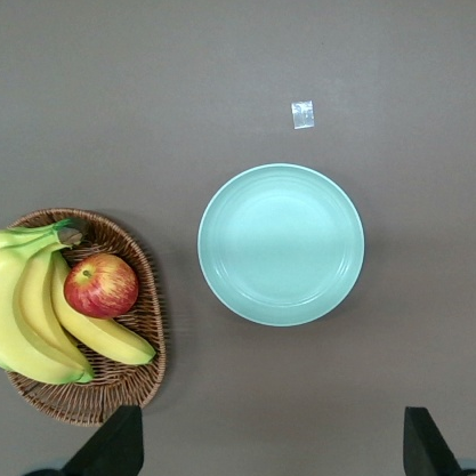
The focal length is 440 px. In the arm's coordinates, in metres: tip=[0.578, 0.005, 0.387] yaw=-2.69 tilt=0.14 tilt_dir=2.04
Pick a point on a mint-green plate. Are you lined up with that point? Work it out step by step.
Mint-green plate: pixel (280, 235)
Spot straight below the gripper: (293, 229)
Error right in the picture ≈ -0.016 m
Error up in the picture ≈ -0.008 m
Picture right, in the arm's axes = (cos(yaw), sin(yaw)) = (cos(-2.69), sin(-2.69)) = (-0.900, -0.436)
Picture up, in the arm's axes = (-sin(yaw), cos(yaw)) = (0.436, -0.900)
Move = error right × picture right + error up × picture up = -0.016 × (-0.900, -0.436) + (-0.008) × (0.436, -0.900) = (0.011, 0.014) m
Goal = tip + move = (0.578, 0.005) + (0.011, 0.014) = (0.589, 0.019) m
Length of the move = √(0.011² + 0.014²) = 0.018 m
Lined up (within 0.02 m)? 0.018 < 0.02, so yes
